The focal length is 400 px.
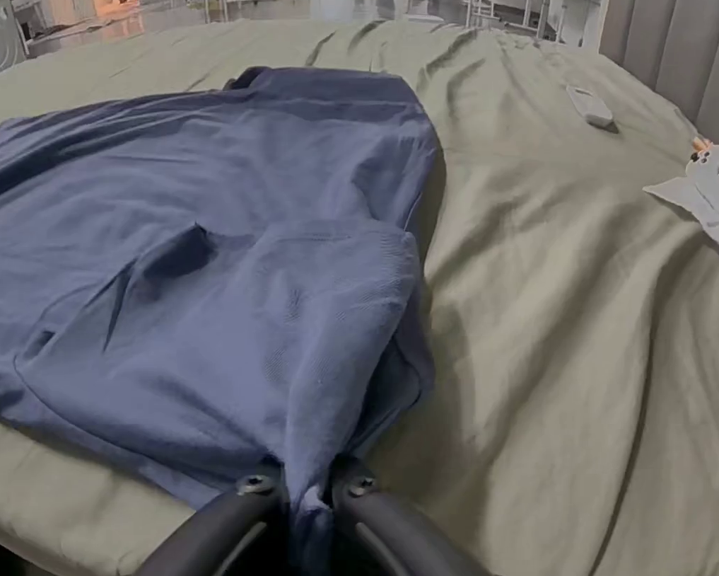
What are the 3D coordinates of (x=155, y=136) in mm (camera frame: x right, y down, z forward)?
(-219, -168, 380)

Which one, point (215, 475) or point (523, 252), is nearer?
point (215, 475)

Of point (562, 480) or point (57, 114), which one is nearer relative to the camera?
point (562, 480)

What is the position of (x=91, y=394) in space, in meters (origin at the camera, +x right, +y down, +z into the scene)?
(-0.125, 0.051, 0.156)

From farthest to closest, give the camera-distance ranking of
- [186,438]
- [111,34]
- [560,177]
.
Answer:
[111,34], [560,177], [186,438]

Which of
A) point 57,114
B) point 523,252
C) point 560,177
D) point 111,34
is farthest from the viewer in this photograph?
point 111,34

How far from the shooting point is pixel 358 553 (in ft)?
0.240

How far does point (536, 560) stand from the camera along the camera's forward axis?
0.462 feet

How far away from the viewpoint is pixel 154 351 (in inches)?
6.90

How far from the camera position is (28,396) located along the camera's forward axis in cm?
16.2

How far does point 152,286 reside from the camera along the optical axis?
0.220m

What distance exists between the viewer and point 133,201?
11.71 inches

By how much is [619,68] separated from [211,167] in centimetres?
95.9

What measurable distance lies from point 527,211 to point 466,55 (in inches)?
19.37

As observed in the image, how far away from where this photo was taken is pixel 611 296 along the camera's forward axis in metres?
0.249

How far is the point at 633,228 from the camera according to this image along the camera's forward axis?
307 mm

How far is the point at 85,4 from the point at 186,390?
27.878 feet

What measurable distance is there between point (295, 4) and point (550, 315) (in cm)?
540.7

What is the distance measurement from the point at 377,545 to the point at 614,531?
157mm

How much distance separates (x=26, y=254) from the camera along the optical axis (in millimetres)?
247

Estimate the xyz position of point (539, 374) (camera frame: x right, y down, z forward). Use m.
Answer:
(0.100, 0.047, 0.205)

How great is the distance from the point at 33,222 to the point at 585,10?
3.795m

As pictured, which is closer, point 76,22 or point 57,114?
point 57,114
